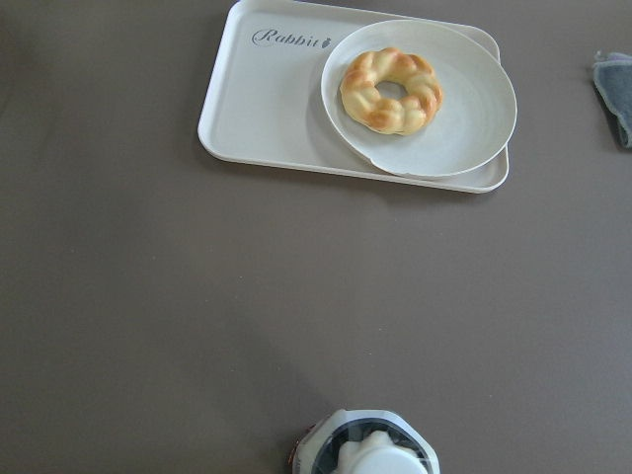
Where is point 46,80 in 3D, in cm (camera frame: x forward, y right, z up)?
(47.0, -27.7, 16.4)

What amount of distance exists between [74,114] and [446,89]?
38.6cm

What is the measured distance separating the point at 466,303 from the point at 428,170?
13.6 cm

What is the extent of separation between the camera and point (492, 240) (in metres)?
0.432

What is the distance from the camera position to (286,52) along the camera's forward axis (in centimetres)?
50.8

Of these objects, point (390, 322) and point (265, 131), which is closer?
point (390, 322)

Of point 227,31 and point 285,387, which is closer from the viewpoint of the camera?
point 285,387

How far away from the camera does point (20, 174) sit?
1.390 feet

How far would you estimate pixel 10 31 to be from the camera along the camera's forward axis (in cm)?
49.3

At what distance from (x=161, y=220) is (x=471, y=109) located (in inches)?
13.24

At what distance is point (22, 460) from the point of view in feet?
1.080

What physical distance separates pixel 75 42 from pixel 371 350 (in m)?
0.445

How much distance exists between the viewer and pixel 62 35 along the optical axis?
0.496 meters

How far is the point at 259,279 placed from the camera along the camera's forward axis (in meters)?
0.399

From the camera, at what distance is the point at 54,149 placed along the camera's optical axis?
43.7 cm

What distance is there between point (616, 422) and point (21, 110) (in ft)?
1.999

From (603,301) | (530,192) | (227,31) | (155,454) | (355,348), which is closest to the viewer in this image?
(155,454)

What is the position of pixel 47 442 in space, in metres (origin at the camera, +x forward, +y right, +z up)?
(0.335, -0.197, -0.149)

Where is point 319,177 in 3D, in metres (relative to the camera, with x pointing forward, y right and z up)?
(0.447, 0.003, 0.061)

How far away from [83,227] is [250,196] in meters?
0.150

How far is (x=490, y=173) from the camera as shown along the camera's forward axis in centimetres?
46.0

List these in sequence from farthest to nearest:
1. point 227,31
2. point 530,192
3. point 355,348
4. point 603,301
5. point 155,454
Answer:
point 227,31, point 530,192, point 603,301, point 355,348, point 155,454
